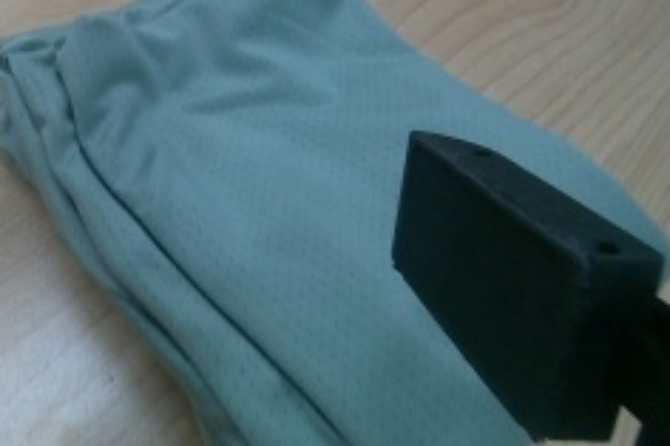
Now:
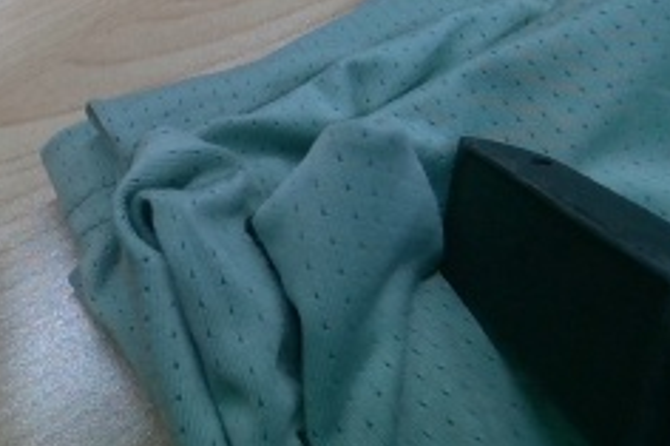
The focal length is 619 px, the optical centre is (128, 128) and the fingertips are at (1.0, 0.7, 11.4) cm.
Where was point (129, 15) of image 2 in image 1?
[28, 16]
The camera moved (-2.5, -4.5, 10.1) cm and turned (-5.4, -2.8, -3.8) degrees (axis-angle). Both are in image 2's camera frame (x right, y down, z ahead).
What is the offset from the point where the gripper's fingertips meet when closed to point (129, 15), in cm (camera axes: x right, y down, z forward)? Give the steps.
Match in image 1: (28, 16)
Lens distortion: small
With the camera's turn undone = (28, 16) rotated by (5.4, 2.8, 3.8) degrees = (67, -50)
Parallax in y = -50 - 15 = -65 px
Pixels from centre = -50 - 128 = -178 px
Depth = (focal length × move down - pixels from centre × move ahead) / parallax = (619 × (-4.5) - (-178) × 10.1) / (-65) = (-2785.5 - (-1797.8)) / (-65) = -987.7 / (-65) = 15.2 cm
Right of the camera = (x - centre x) × depth / focal length = (129 - 128) × 15.2 / 619 = 0.0 cm
Down from the camera = (y - centre y) × depth / focal length = (15 - 128) × 15.2 / 619 = -2.8 cm
Offset = (right, down, depth) - fingertips = (0.0, -2.8, 15.2) - (1.0, 0.7, 11.4) = (-1.0, -3.5, 3.8) cm
Between the fingers? no
